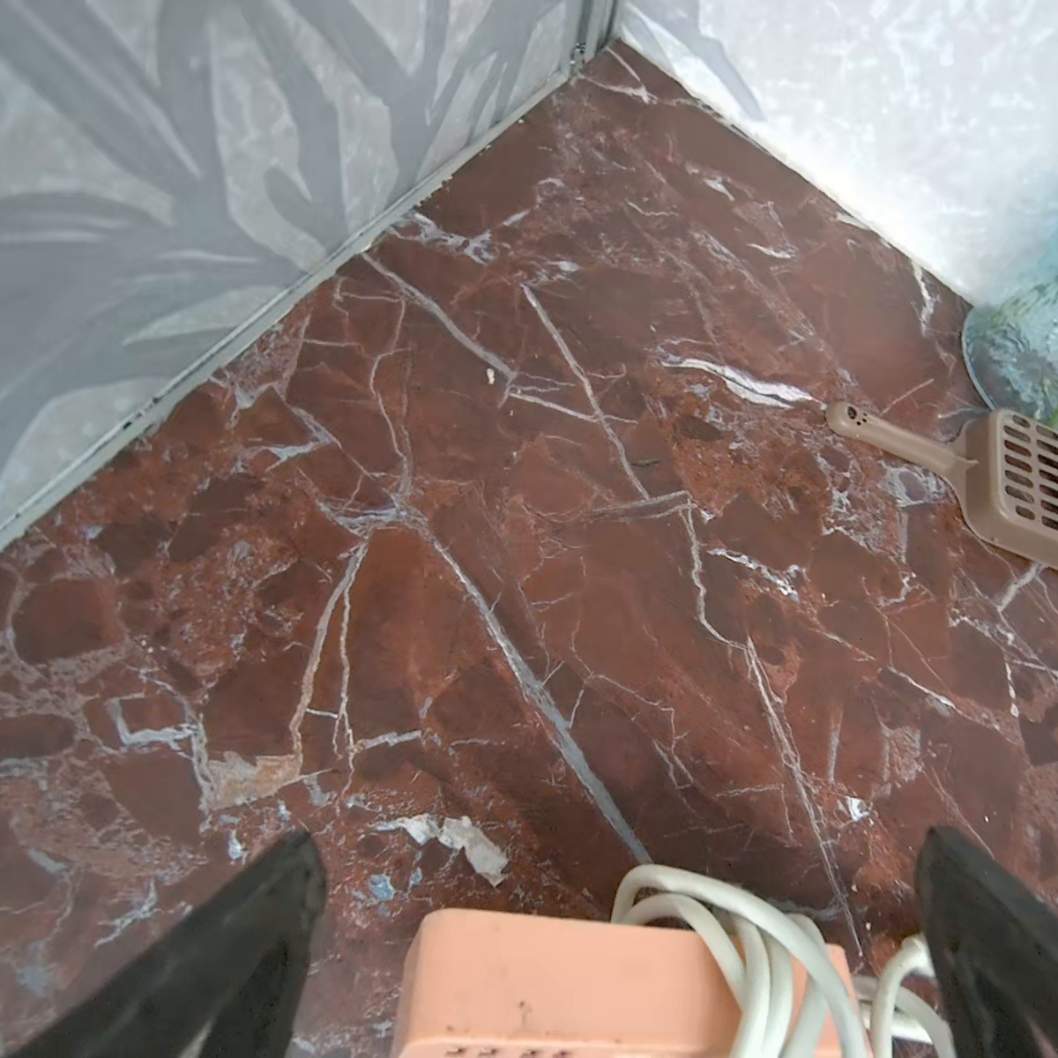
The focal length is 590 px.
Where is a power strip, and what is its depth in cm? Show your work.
Pixel: (518, 986)
Edges: (403, 983), (726, 983)
Size in the image = 726 - 403 = 323 px
Actual size: about 10.2 cm
Depth = focal length * actual size / size in the image = 590 * 10.2 / 323 = 18.6 cm
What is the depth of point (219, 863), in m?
0.222
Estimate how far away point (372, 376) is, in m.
0.303
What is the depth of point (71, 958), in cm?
20.3
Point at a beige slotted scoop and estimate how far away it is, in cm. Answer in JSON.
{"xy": [1012, 468], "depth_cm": 36.7}
